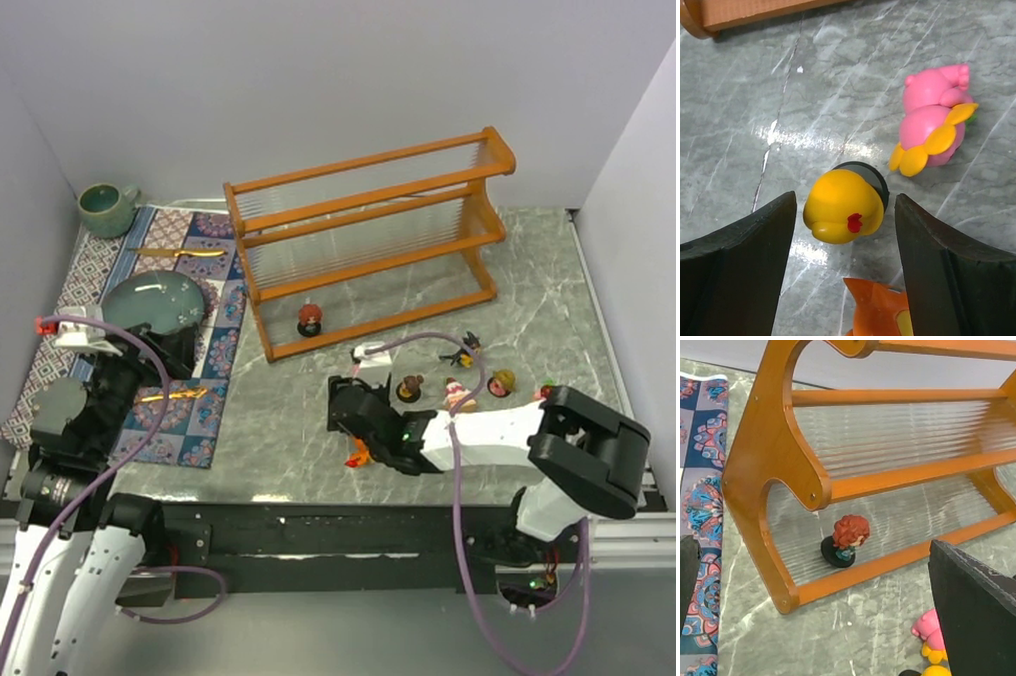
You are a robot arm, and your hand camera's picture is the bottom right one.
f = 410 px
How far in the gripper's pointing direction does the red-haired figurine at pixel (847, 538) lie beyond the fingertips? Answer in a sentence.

I'd say 19 cm.

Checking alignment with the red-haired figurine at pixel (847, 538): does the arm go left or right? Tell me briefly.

Should be right.

